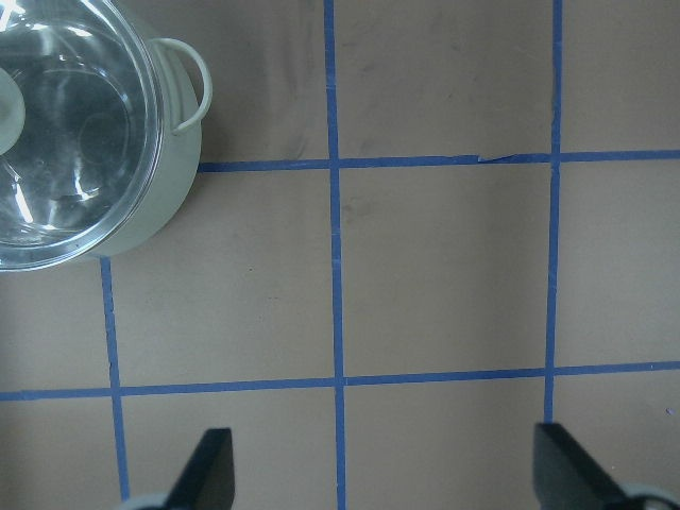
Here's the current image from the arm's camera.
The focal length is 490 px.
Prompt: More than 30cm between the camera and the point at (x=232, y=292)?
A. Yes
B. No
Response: A

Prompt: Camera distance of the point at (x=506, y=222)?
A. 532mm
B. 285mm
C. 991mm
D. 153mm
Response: A

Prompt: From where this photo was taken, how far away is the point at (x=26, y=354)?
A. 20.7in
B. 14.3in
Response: A

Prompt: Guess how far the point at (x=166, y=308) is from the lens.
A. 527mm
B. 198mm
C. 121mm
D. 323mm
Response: A

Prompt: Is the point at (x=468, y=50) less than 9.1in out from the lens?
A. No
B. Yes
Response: A

